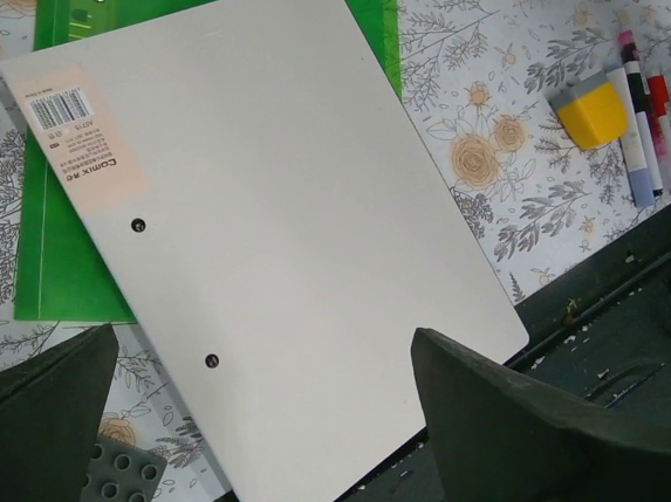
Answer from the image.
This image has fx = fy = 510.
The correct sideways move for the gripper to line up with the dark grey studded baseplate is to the left.
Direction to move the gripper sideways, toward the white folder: right.
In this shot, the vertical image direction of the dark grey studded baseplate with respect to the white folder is down.
